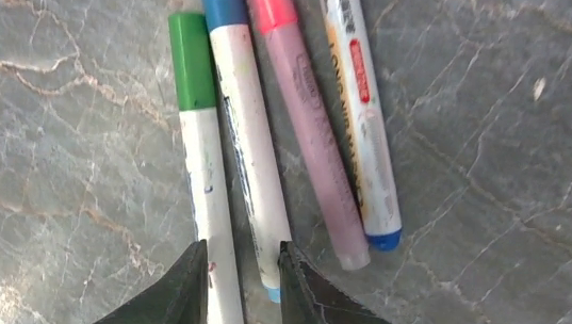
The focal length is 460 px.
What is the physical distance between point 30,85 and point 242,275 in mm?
104

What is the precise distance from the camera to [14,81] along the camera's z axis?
163mm

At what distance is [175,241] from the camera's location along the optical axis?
0.167 metres

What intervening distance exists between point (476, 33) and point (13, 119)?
16.2cm

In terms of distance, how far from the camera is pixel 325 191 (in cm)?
15.0

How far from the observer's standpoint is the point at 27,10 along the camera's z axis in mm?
159

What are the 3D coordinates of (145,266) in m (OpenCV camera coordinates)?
(-0.054, 0.040, 0.170)

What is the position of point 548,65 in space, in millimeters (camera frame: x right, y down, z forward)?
(78, -28, 146)

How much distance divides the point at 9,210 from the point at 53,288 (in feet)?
0.117

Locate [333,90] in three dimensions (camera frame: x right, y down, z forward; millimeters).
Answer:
(15, -23, 153)

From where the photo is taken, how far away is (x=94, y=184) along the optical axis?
167 millimetres

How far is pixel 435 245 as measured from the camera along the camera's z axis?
0.517ft

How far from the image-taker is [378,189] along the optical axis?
5.75 inches

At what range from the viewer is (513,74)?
147mm

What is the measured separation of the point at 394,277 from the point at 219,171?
7.1 centimetres

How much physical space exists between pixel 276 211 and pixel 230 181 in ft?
0.067

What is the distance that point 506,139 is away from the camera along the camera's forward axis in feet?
0.493

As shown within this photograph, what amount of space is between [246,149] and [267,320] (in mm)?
67
